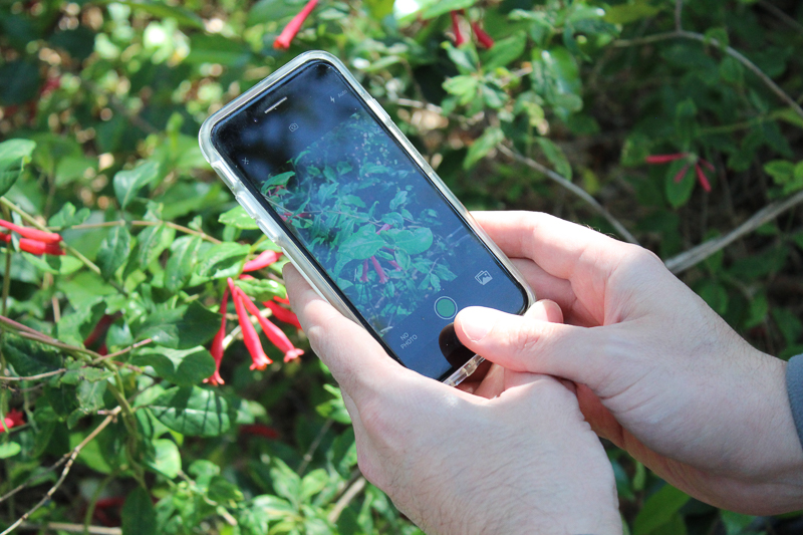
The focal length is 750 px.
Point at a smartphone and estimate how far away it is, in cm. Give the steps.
Location: (361, 211)
Endpoints: (250, 90), (479, 361)
Apparent span = sqrt((479 - 250)^2 + (361 - 90)^2) = 355 px
Physical span ≈ 13.8 cm
Distance = focal length * physical span / apparent span = 750 * 13.8 / 355 = 29.2 cm
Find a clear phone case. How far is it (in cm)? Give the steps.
Location: (282, 235)
Endpoints: (225, 105), (529, 304)
Apparent span = sqrt((529 - 225)^2 + (304 - 105)^2) = 363 px
Physical span ≈ 13.7 cm
Distance = focal length * physical span / apparent span = 750 * 13.7 / 363 = 28.3 cm
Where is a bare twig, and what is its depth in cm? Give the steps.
Location: (572, 190)
Endpoints: (500, 145), (637, 240)
Apparent span = sqrt((637 - 500)^2 + (240 - 145)^2) = 167 px
Physical span ≈ 8.8 cm
Distance = focal length * physical span / apparent span = 750 * 8.8 / 167 = 39.5 cm
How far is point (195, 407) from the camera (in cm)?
31.0
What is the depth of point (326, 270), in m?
0.288
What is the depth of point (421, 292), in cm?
29.3
